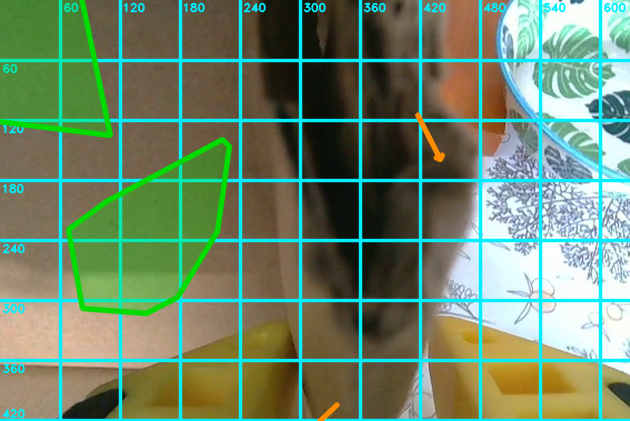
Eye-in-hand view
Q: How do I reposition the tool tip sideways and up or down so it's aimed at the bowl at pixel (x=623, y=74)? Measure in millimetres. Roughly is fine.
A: To point right at the bowl at pixel (x=623, y=74), I need to shift 139 millimeters to the right and 23 millimeters up.
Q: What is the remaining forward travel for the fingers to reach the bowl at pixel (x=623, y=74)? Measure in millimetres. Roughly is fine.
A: In the pointing direction, the distance still to close between the jaws and the bowl at pixel (x=623, y=74) is 158 millimeters.
